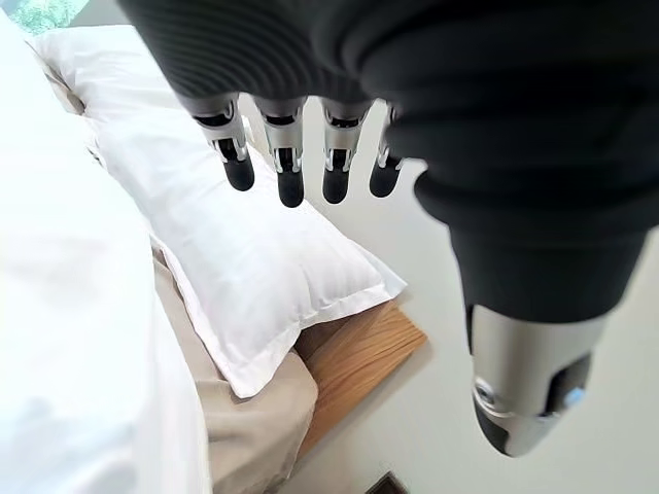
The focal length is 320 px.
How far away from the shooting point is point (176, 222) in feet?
1.77

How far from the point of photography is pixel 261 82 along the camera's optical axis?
0.08 m

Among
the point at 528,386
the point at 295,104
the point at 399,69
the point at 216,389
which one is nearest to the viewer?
the point at 399,69

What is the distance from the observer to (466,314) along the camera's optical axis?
81 millimetres

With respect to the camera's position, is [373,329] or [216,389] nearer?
[216,389]

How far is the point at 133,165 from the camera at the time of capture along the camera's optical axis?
0.61 meters

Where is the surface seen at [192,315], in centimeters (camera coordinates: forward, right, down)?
(43.7, -19.5, 6.7)

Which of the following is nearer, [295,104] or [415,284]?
[295,104]

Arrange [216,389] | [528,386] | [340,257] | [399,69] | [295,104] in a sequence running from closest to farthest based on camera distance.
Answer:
[399,69], [528,386], [295,104], [216,389], [340,257]

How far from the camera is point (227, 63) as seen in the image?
0.235 feet

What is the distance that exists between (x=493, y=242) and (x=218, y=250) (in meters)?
0.49

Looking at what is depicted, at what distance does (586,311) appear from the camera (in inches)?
2.54

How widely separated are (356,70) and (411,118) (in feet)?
0.04

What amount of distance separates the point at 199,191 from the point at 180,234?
91mm

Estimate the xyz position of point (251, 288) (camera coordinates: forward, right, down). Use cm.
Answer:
(45.7, -12.1, 3.3)

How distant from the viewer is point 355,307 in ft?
1.78

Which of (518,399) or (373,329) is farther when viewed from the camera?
(373,329)

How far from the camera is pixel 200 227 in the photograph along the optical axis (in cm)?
53.1

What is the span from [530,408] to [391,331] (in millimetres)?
492

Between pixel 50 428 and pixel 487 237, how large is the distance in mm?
261

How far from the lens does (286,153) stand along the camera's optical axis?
16.9 cm

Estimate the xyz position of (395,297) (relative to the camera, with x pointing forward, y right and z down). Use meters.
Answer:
(0.602, 0.111, 0.061)
